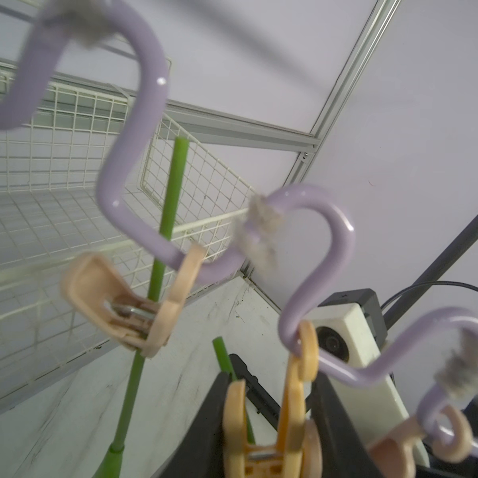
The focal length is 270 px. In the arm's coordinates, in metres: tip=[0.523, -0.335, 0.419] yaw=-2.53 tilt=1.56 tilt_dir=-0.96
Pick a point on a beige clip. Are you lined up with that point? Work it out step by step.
Beige clip: pixel (291, 459)
Where the gripper would land, going straight down: (274, 387)
Gap right in the picture: about -0.003 m
Gap up in the picture: about -0.029 m
Picture right, in the arm's axes = (cos(yaw), sin(yaw)) = (cos(-2.53), sin(-2.53)) = (-0.819, -0.574)
Picture up, in the arm's axes = (-sin(yaw), cos(yaw)) = (0.574, -0.819)
Move = gap right * picture right + gap up * picture up = -0.003 * (-0.819, -0.574) + (-0.029) * (0.574, -0.819) = (-0.014, 0.025) m
Goal = tip + move = (0.523, -0.335) + (-0.014, 0.025) = (0.509, -0.310) m
Distance to move = sqrt((-0.014)^2 + 0.025^2) = 0.029 m
Lined up (within 0.02 m)? 0.029 >= 0.02, so no
